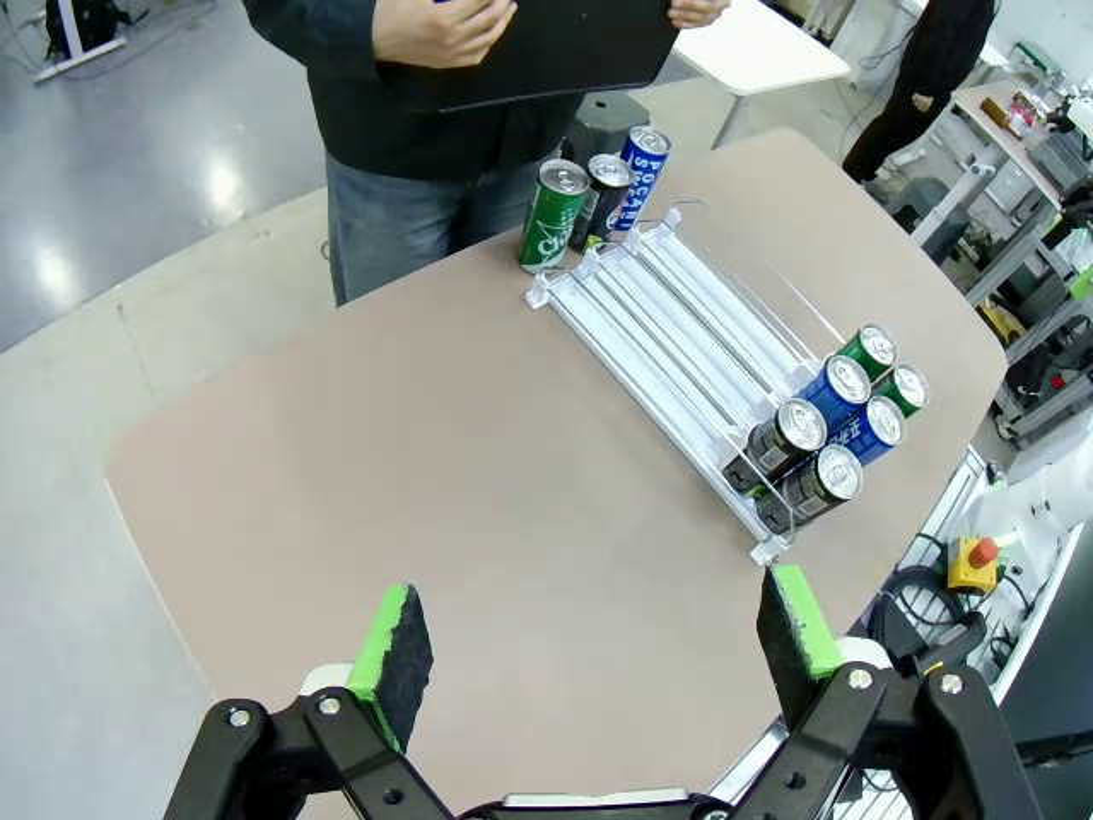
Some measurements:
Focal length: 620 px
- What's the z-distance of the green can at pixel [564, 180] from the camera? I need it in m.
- 0.592 metres
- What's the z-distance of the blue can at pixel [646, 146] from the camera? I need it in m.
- 0.646 metres
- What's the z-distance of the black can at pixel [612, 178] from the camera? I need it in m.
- 0.638 metres
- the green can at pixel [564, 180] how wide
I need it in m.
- 0.046 metres
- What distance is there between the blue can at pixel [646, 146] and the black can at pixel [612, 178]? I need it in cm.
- 6.2 centimetres
